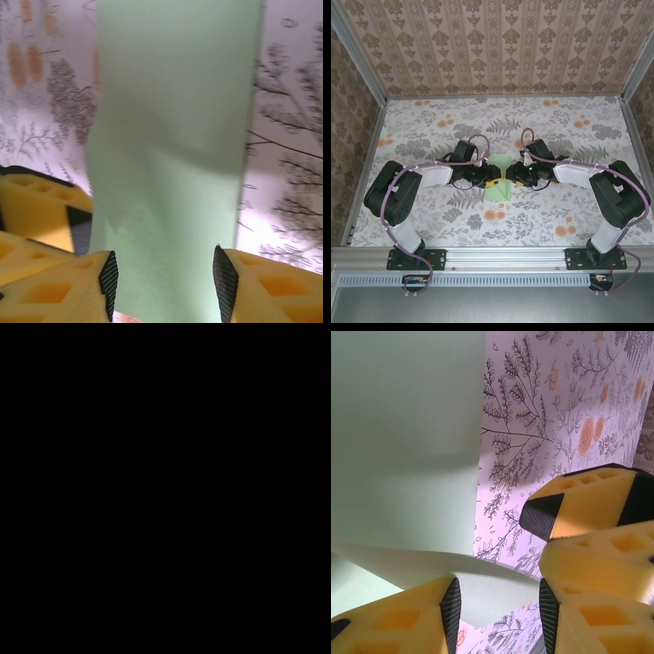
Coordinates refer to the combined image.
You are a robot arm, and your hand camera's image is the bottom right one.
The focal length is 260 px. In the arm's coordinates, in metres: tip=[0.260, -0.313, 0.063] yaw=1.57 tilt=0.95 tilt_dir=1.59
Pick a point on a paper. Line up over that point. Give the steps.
Paper: at (380, 432)
Going straight down, the gripper lands at: (415, 543)
Error right in the image ~ -0.006 m
Error up in the image ~ 0.052 m
Image right, in the arm's axes = (cos(yaw), sin(yaw)) = (cos(1.57), sin(1.57)) = (0.001, 1.000)
Image up, in the arm's axes = (-sin(yaw), cos(yaw)) = (-1.000, 0.001)
Move = error right * image right + error up * image up = -0.006 * (0.001, 1.000) + 0.052 * (-1.000, 0.001) = (-0.052, -0.006) m
New position = tip + move = (0.260, -0.313) + (-0.052, -0.006) = (0.208, -0.319) m
Distance to move = sqrt((-0.052)**2 + (-0.006)**2) = 0.052 m
Already lined up (within 0.02 m)? 0.052 >= 0.02, so no
